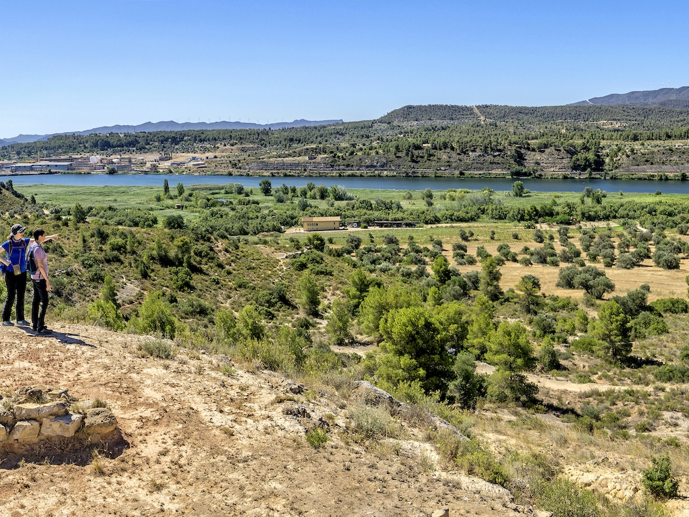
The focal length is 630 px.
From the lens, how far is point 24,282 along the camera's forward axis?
11104 mm

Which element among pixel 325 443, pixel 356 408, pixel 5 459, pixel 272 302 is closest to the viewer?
pixel 5 459

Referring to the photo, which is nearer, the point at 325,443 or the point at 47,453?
the point at 47,453

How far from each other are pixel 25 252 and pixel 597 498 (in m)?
10.3

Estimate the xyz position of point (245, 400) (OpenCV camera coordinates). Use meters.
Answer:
(-1.53, 2.20, 9.70)

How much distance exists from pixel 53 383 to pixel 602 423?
18.3 m

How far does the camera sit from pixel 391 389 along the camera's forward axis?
18.4m

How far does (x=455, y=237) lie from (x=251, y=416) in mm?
71683

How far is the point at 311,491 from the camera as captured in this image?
24.4 feet

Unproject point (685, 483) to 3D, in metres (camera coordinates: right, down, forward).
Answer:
(6.35, 4.26, 13.18)

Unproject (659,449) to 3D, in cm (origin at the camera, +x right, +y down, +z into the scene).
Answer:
(793, 490, 1777)

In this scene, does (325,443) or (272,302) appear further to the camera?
(272,302)

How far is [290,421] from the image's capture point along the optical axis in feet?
30.2

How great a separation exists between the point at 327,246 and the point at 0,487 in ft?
208

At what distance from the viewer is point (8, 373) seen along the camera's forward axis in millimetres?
8800

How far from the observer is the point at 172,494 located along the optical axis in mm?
6960

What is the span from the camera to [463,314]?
3523cm

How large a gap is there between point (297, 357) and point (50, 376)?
32.0 feet

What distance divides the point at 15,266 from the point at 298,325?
80.4ft

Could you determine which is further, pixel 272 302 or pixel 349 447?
pixel 272 302

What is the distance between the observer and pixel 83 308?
27.1 m

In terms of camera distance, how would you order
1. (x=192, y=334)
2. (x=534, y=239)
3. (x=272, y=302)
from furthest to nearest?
1. (x=534, y=239)
2. (x=272, y=302)
3. (x=192, y=334)

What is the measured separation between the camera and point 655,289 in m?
51.0
